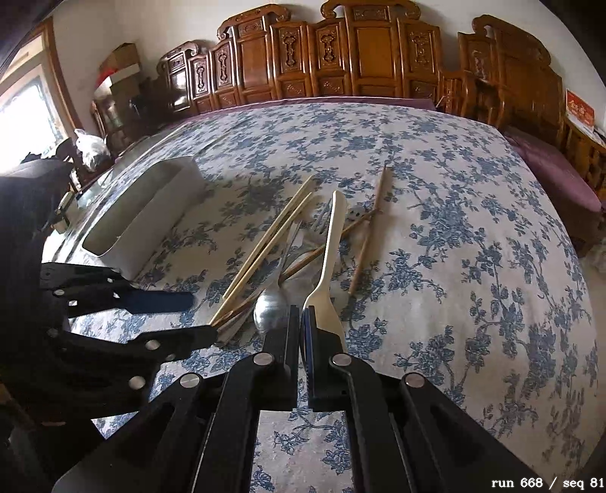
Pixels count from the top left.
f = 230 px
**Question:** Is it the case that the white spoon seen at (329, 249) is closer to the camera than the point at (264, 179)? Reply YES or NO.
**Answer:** YES

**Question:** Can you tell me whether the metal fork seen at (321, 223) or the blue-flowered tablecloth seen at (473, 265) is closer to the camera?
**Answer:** The blue-flowered tablecloth

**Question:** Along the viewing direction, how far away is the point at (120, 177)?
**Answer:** 521 mm

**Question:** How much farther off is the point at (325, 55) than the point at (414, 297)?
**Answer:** 711 mm

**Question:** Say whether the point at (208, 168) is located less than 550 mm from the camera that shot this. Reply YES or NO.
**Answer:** YES

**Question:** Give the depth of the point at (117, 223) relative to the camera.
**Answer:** 285 mm

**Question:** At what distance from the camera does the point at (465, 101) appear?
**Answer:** 434 mm

